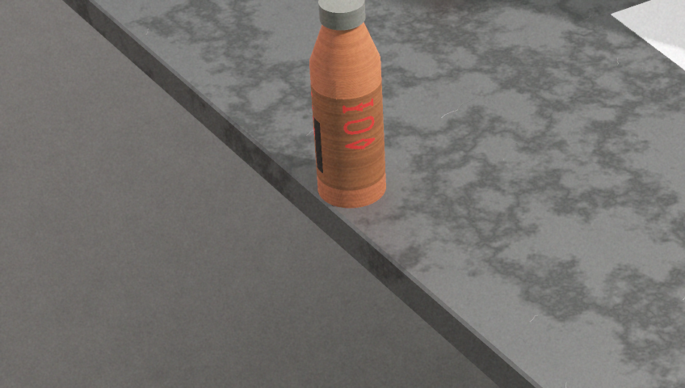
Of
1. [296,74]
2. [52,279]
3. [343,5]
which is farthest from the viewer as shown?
[52,279]

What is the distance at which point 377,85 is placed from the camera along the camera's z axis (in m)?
1.278

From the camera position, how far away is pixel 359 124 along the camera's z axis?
1.283 m

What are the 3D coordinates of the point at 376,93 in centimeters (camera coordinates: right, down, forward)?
(2.2, -6.6, 127.9)

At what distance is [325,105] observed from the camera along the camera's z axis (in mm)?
1277

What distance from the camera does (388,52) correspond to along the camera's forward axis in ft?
4.855

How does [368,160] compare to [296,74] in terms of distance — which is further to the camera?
[296,74]

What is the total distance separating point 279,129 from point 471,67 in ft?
0.524

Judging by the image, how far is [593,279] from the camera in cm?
124.7

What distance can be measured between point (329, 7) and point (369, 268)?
0.598 ft

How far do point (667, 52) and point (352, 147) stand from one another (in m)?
0.301

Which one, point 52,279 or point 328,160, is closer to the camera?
point 328,160

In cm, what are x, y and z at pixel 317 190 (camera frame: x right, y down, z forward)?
(-1.7, -0.3, 134.0)

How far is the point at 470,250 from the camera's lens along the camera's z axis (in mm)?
1278

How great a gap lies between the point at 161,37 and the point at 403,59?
19.3 centimetres

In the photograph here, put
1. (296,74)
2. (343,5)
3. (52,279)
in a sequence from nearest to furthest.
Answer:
(343,5) → (296,74) → (52,279)

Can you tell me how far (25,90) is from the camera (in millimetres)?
2724

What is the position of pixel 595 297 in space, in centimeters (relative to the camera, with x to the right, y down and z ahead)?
(16.1, 6.6, 123.2)

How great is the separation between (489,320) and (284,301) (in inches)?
43.79

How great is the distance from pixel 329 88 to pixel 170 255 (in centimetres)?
116.3

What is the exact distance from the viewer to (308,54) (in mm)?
1482

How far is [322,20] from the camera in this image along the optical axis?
4.107 ft

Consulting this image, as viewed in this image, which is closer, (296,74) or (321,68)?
(321,68)
